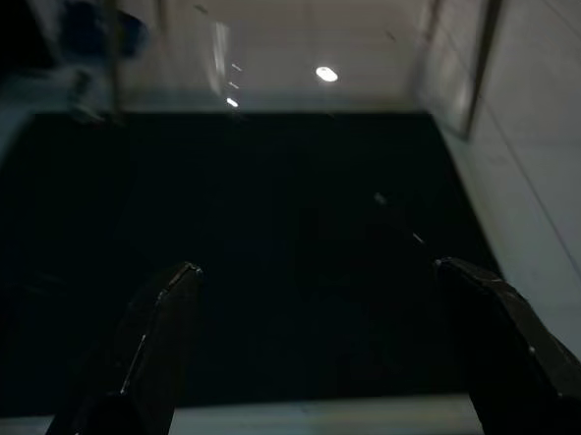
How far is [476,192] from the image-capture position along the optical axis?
1.062 m

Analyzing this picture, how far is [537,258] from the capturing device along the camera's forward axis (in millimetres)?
940

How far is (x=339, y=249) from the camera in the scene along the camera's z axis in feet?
3.073

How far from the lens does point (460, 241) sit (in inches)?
37.82

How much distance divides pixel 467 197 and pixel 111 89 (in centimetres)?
100.9

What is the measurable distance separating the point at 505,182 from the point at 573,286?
1.050 feet

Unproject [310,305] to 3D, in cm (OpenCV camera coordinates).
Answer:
(4.1, 18.7, 85.1)

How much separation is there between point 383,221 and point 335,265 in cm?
18.0

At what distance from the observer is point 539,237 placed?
0.979 metres

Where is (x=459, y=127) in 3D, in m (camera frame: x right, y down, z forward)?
(0.517, -0.277, 1.239)

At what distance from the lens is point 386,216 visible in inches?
39.46

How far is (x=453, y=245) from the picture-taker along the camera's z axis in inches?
37.46

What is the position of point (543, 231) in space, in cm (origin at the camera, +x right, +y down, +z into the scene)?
(62.2, 3.4, 99.0)

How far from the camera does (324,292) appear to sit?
871 millimetres

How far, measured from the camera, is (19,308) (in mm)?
840
